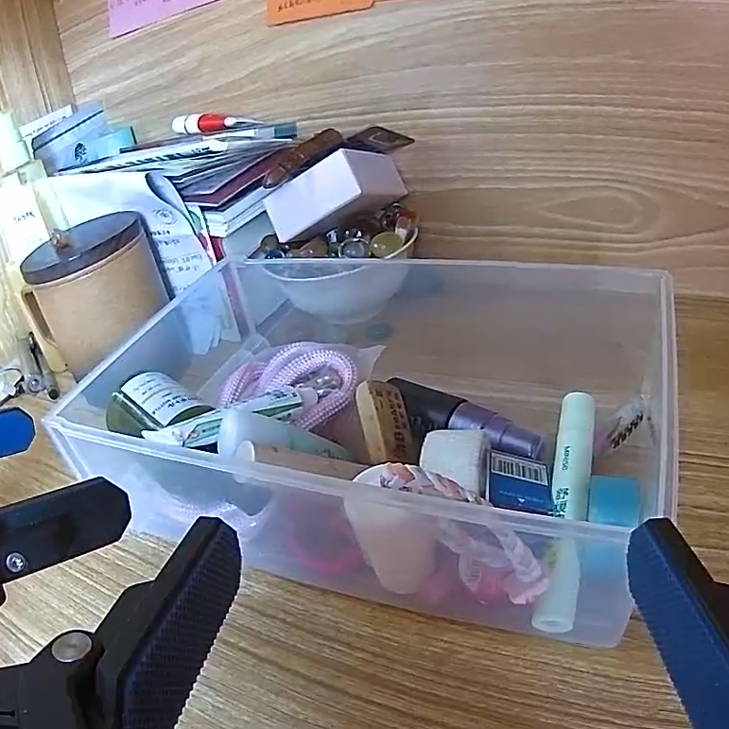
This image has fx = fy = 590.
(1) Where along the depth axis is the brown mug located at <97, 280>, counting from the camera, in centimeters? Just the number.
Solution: 31.0
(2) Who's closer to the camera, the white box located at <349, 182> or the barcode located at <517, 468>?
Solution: barcode
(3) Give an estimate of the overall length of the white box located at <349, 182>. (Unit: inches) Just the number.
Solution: 3.7
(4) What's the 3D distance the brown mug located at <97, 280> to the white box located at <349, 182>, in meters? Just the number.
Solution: 0.168
